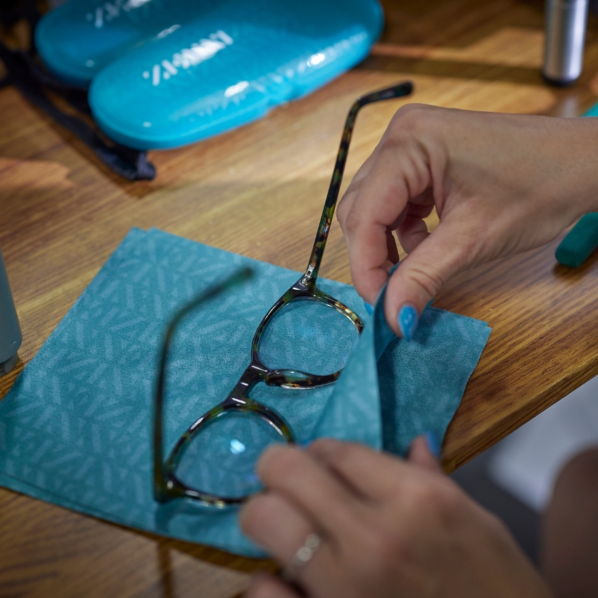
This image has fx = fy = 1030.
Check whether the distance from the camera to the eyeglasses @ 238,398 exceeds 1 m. no
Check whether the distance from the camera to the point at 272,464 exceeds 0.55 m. no
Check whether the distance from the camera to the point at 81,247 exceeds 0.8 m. no
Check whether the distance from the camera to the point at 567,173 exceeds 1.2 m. no
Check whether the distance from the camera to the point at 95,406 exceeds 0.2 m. yes
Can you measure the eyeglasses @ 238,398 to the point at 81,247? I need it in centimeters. 14.8
